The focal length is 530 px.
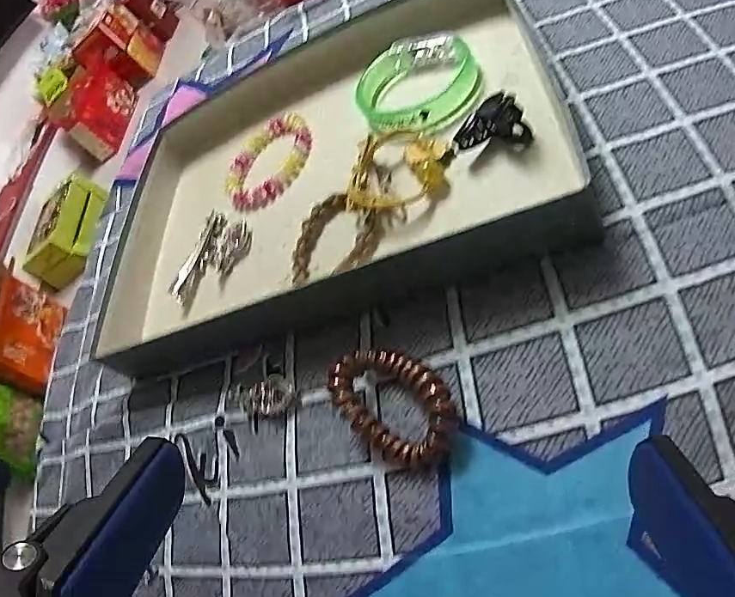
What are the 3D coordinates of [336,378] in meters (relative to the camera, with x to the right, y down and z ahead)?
(-0.013, 0.032, 0.213)

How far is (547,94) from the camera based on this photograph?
0.810 ft

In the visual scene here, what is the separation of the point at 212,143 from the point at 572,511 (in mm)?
366

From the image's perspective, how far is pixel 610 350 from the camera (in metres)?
0.180

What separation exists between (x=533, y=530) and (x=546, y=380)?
5.6 cm

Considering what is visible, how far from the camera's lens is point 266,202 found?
32.1 centimetres

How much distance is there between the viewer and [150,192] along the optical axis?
14.89 inches

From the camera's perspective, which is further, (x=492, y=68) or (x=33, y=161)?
(x=33, y=161)

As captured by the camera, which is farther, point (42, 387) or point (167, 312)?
point (42, 387)

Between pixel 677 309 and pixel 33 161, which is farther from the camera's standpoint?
pixel 33 161

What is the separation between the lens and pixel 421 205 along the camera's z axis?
0.255m

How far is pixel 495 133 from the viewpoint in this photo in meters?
0.241

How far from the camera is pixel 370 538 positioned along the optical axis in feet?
0.637

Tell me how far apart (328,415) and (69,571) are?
0.166 meters

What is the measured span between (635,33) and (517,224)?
6.35 inches

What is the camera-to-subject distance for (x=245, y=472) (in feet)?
0.783

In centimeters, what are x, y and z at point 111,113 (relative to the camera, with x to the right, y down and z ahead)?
(-117.2, -82.6, 209.3)

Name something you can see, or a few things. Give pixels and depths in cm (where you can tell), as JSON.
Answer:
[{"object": "pink-yellow bead bracelet", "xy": [267, 160]}, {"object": "brown bead bracelet", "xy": [392, 411]}, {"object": "green bangle", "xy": [419, 85]}, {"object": "shallow grey tray", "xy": [578, 214], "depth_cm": 18.7}, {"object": "blue star", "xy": [548, 583], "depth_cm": 15.3}]
